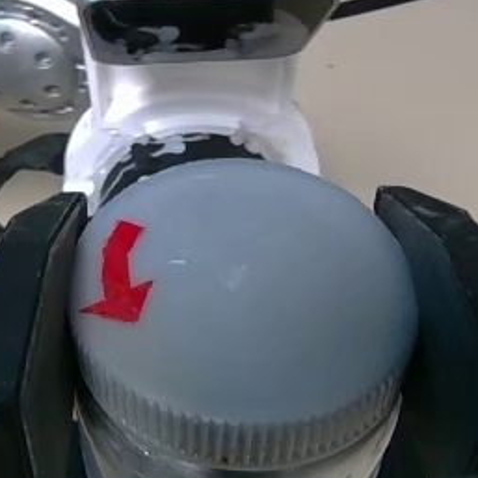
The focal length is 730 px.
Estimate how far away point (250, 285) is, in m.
0.100
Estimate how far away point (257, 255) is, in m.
0.103
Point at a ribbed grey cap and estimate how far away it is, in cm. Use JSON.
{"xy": [246, 313], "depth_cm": 9.7}
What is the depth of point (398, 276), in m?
0.106
